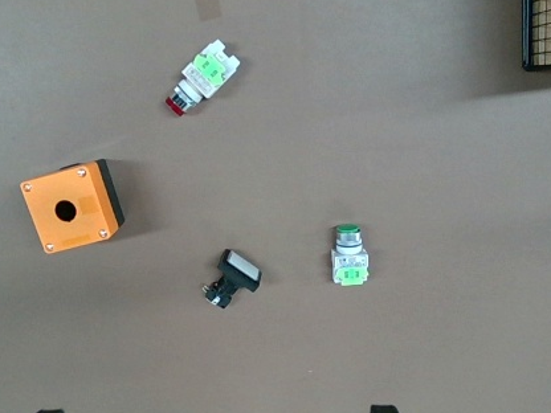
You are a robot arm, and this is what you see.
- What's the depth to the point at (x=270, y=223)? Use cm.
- 58 cm.
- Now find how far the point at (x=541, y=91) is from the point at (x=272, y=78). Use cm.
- 29 cm.
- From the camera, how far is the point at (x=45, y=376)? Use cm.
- 61 cm.
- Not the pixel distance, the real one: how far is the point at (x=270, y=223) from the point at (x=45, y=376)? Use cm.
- 34 cm.
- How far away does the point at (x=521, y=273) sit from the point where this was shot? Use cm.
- 61 cm.
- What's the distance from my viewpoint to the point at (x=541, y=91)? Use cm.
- 56 cm.
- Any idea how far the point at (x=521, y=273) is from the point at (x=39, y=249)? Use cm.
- 56 cm.
